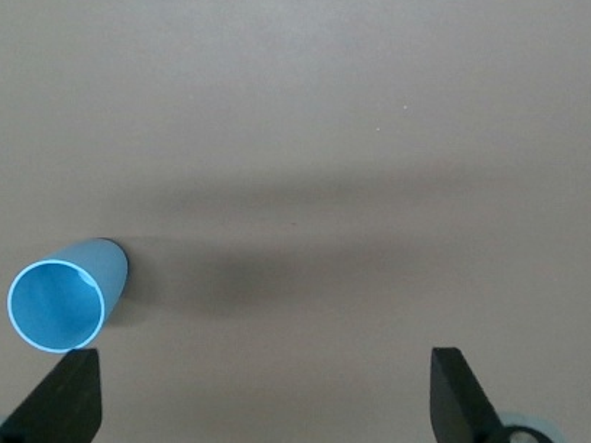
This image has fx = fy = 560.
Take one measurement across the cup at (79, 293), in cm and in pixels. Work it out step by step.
Real span ≈ 10.5 cm
Endpoints: (14, 327), (126, 270)
Apparent span = √((126 - 14)² + (327 - 270)²) = 126 px
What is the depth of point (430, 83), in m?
0.533
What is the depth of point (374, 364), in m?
0.578
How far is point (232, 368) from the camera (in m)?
0.577
